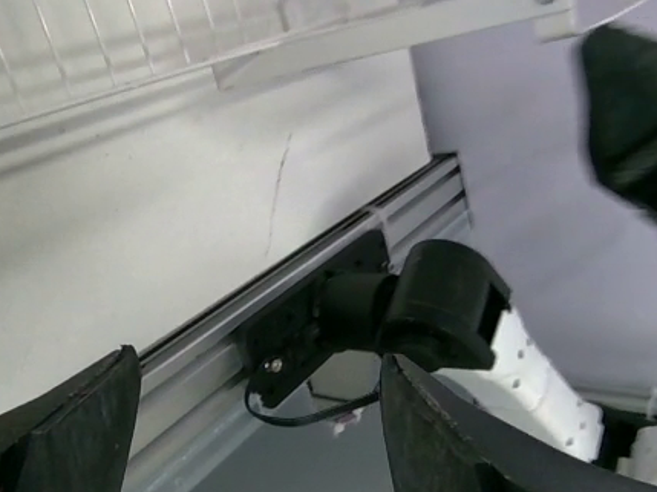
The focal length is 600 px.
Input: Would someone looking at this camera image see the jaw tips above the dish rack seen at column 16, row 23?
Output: No.
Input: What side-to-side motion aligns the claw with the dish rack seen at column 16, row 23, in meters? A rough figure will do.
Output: Maybe 0.13 m left.
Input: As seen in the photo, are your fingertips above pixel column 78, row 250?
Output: No.
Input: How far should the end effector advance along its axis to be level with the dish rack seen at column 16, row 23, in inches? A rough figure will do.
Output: Estimated 9 in.
